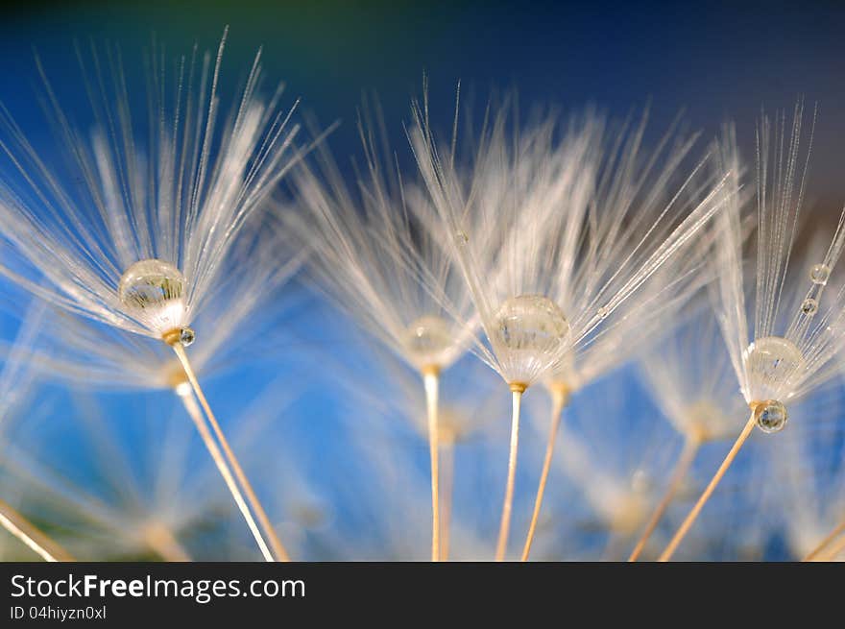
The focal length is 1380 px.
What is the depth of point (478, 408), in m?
0.037
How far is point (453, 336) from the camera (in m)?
0.032
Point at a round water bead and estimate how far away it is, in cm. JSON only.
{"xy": [531, 325], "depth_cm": 2.7}
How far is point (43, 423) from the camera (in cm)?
3.8
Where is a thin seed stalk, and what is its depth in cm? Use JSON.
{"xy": [232, 458], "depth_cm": 2.8}
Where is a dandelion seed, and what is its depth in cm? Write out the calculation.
Location: (559, 235)
Edge pixels: (497, 554), (597, 120)
Span in pixels = √((597 - 497)² + (554 - 120)²) = 445 px
Actual span ≈ 1.1 cm
Depth = focal length · actual span / span in pixels = 1380 · 1.1 / 445 = 3.4 cm
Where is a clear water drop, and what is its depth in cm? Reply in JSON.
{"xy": [155, 295], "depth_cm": 2.8}
